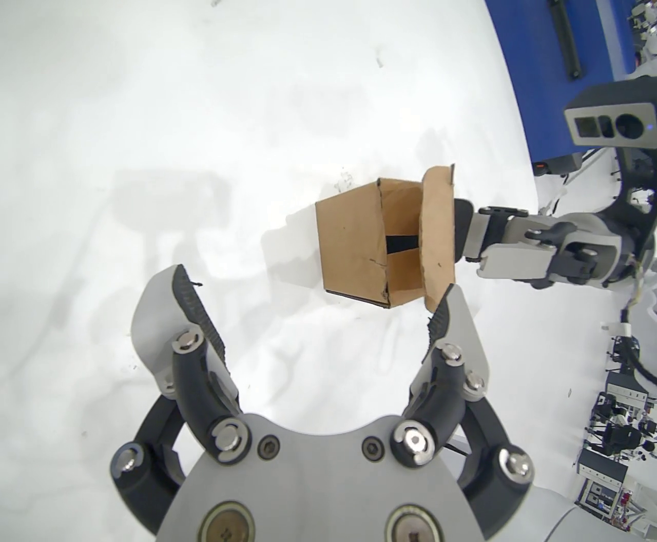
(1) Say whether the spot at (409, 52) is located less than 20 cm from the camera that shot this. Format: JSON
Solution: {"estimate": false}
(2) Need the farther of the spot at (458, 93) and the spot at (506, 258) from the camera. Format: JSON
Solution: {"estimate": "spot at (458, 93)"}
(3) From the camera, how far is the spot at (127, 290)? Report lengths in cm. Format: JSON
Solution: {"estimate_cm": 15.4}
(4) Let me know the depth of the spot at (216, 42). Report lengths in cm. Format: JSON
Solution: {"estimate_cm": 16.8}
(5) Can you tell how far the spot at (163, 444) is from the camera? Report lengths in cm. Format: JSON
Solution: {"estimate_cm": 7.5}
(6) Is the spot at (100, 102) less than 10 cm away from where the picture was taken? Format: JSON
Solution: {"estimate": false}
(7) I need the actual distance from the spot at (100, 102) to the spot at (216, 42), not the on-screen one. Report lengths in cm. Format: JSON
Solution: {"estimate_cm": 9.2}
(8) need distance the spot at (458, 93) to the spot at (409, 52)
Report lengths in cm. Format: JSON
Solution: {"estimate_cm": 9.8}
